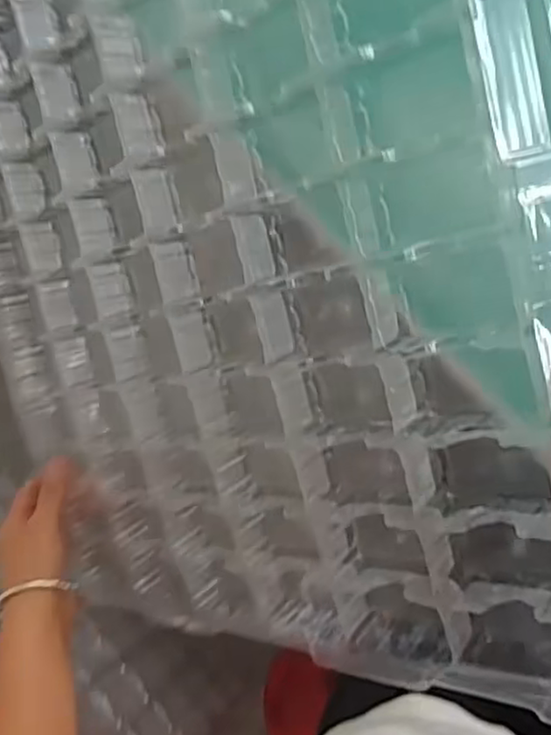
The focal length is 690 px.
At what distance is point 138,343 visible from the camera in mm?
478

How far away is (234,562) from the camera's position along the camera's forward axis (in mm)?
450

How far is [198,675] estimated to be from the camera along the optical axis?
3.052 feet

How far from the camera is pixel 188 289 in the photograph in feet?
1.407

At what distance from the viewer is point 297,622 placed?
44.0 cm

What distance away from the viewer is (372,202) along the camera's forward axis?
335 millimetres

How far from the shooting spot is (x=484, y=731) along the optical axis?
18.95 inches

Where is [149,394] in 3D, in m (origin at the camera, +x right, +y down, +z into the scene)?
(-0.088, 0.020, 0.485)

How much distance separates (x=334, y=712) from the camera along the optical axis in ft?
1.811

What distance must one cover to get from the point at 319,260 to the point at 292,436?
98 millimetres

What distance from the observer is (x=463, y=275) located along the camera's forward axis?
32.7 centimetres

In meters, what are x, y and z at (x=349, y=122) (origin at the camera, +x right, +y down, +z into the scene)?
(0.036, -0.116, 0.330)

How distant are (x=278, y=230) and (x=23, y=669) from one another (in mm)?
333

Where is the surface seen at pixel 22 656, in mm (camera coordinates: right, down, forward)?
(-170, 196, 462)
